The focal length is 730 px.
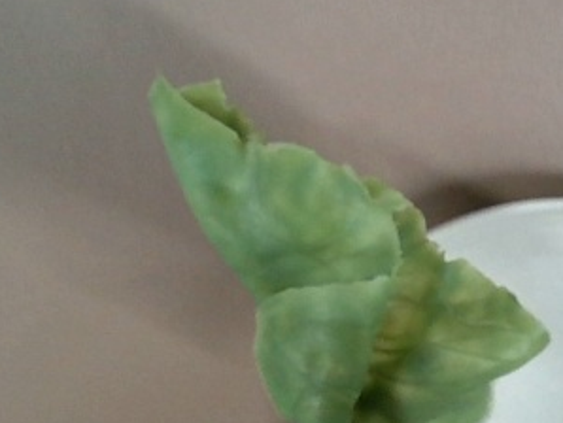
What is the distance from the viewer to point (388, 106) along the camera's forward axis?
0.27 m

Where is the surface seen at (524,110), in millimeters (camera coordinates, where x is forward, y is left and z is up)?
(260, -89, 37)

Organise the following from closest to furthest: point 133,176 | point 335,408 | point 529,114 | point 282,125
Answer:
point 335,408
point 529,114
point 282,125
point 133,176

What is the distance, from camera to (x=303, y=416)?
5.55 inches

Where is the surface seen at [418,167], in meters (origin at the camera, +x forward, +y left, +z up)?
(0.275, -0.052, 0.017)

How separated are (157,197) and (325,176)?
6.69 inches

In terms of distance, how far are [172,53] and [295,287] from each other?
16.3cm

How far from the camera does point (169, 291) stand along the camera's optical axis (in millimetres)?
314

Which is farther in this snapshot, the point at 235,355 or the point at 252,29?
the point at 235,355

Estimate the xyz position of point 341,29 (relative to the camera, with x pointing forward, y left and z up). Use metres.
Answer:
(0.267, -0.022, 0.066)

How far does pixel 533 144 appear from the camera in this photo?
263 millimetres

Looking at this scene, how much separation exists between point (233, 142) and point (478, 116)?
14.6cm

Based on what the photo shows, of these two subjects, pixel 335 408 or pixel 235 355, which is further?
pixel 235 355

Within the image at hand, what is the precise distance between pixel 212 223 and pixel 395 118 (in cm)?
14.2

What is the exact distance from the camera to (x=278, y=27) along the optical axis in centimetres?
27.2

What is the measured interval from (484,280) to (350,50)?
13.8cm

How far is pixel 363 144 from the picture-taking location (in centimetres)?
27.7

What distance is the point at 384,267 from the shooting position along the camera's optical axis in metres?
0.14

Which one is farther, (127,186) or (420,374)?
(127,186)

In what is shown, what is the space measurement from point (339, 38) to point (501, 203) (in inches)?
3.41

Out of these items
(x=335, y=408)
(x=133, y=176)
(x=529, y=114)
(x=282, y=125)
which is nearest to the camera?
(x=335, y=408)

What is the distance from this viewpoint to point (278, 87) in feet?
0.91

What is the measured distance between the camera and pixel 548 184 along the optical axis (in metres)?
0.27
